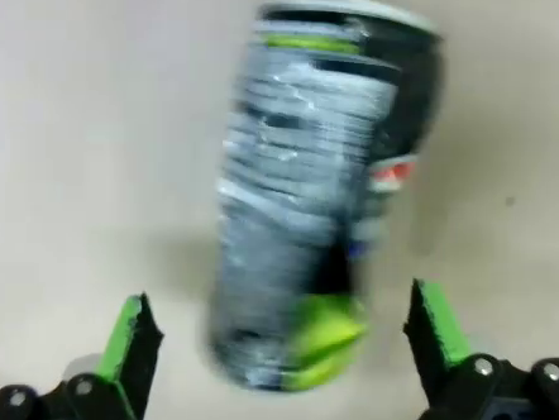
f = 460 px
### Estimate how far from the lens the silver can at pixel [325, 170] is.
About 11.4 cm from the camera.

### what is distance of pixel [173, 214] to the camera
Close to 17.3 cm.

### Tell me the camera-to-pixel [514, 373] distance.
It's 9.8 cm away.

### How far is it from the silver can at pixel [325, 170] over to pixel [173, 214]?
7.9 cm or so.

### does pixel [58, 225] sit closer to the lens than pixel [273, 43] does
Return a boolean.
false

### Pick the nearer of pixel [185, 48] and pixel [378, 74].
Going with pixel [378, 74].

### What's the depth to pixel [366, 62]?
Pixel [366, 62] sits about 10.5 cm away.

